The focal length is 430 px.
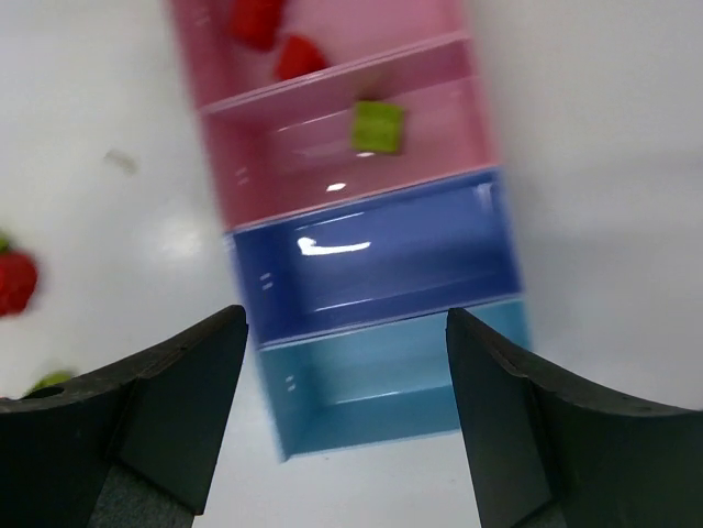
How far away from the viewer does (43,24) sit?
13.46 inches

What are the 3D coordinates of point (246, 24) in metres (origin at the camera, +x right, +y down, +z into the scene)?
(-0.076, -0.157, 0.285)

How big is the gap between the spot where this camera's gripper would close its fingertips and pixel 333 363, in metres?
0.20

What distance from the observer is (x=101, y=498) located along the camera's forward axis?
0.07 m

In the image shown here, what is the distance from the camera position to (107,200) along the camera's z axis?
1.143 feet

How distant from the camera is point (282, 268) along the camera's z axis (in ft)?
1.04

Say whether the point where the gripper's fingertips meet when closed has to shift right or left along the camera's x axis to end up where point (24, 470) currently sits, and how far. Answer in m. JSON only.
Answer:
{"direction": "left", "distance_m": 0.038}

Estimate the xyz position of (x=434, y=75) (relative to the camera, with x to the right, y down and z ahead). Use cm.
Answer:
(4.8, -12.2, 28.2)

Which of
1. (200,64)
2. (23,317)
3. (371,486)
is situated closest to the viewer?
(200,64)

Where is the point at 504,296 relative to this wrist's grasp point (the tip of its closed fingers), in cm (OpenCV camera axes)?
(8.7, 0.1, 9.4)

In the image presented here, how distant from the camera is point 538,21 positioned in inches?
11.59

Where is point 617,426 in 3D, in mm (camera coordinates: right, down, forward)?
(30, 19, 50)

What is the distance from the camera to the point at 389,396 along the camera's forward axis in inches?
12.89

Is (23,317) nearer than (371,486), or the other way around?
(371,486)

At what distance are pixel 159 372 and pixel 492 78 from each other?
0.962 feet

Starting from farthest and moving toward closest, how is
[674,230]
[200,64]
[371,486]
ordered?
[371,486] > [674,230] > [200,64]

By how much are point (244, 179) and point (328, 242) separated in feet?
0.25

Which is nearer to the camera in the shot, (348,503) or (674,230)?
(674,230)

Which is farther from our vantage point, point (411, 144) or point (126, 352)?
point (126, 352)

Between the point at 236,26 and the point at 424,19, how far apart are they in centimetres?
13.0

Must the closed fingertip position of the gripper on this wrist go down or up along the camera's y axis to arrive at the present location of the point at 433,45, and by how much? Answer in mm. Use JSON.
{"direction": "up", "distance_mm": 138}

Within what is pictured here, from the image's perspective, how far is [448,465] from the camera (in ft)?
1.09

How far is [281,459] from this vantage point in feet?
0.87

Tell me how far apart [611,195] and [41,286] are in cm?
45.7

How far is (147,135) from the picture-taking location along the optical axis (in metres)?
0.34

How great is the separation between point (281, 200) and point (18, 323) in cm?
26.1

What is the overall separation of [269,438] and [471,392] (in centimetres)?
27.7
